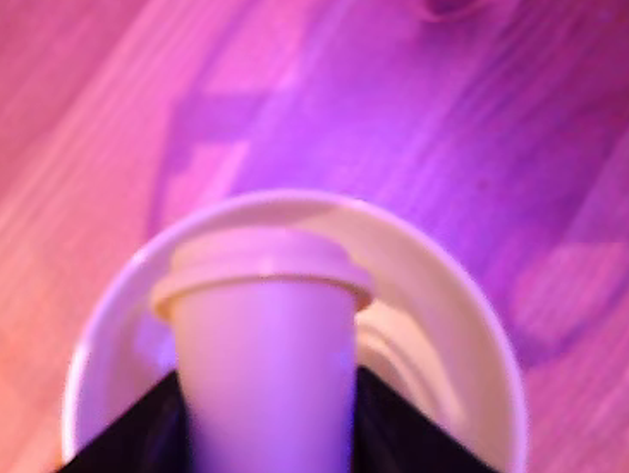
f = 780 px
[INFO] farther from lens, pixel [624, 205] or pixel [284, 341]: pixel [624, 205]
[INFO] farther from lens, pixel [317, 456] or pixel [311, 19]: pixel [311, 19]
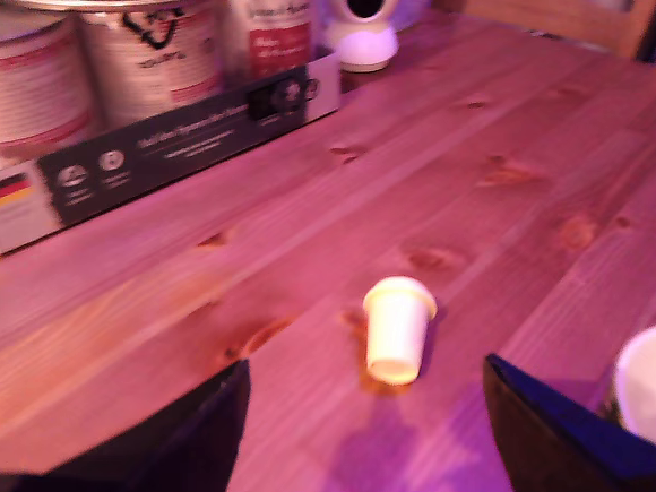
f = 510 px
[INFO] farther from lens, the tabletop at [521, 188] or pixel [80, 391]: the tabletop at [521, 188]
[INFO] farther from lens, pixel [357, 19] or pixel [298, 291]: pixel [357, 19]
